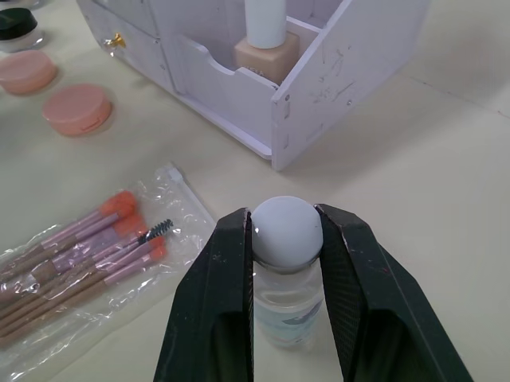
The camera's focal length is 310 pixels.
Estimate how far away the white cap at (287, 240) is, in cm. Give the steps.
True size ≈ 2.0 cm
Endpoints: (285, 197), (289, 269)
Apparent size = √((289 − 285)² + (269 − 197)²) = 72 px
Depth = focal length × true size / apparent size = 310 × 2.0 / 72 = 8.6 cm
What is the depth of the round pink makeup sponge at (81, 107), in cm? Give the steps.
True size ≈ 5.2 cm
Endpoints: (50, 123), (106, 95)
Apparent size = √((106 − 50)² + (123 − 95)²) = 63 px
Depth = focal length × true size / apparent size = 310 × 5.2 / 63 = 25.6 cm
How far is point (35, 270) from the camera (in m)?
0.200
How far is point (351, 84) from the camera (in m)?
0.237
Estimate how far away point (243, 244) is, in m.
0.073
